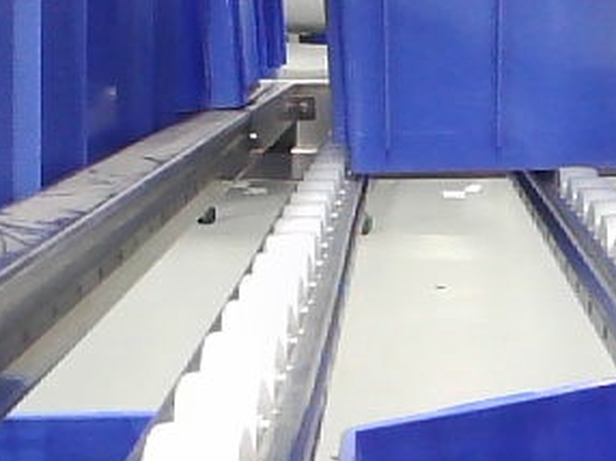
measured depth of point (470, 61):
643 millimeters
camera range to point (602, 272):
474 millimeters
point (268, 42) z distance from camera:
1189 millimeters
point (270, 37) depth value:
1208 millimeters
